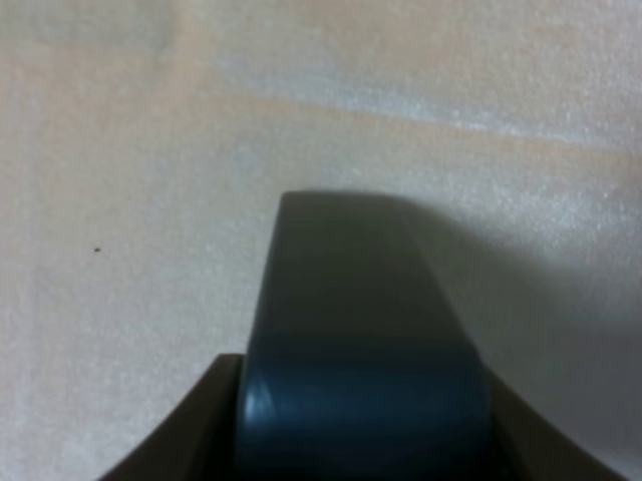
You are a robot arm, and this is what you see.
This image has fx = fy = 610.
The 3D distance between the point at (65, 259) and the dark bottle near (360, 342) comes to 12.5 cm.
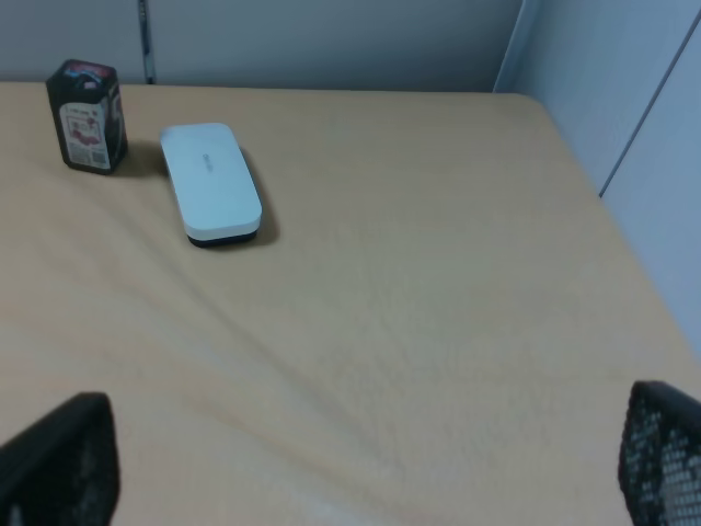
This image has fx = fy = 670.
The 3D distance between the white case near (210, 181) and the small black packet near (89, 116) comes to 10.3 cm.
